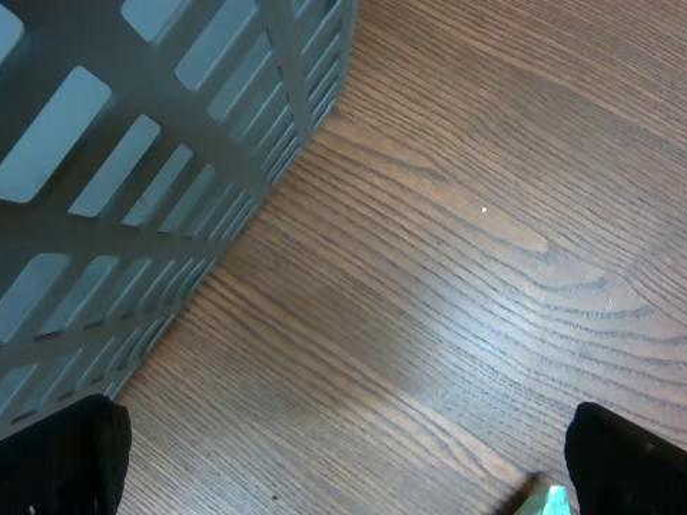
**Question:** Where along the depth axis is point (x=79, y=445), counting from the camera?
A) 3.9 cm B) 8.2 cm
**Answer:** B

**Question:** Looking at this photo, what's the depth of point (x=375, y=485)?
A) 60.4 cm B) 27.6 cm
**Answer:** B

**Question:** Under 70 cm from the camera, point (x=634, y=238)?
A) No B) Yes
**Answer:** B

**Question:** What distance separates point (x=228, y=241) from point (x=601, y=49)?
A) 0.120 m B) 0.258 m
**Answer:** B

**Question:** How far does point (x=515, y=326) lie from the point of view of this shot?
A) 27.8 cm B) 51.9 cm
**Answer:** A

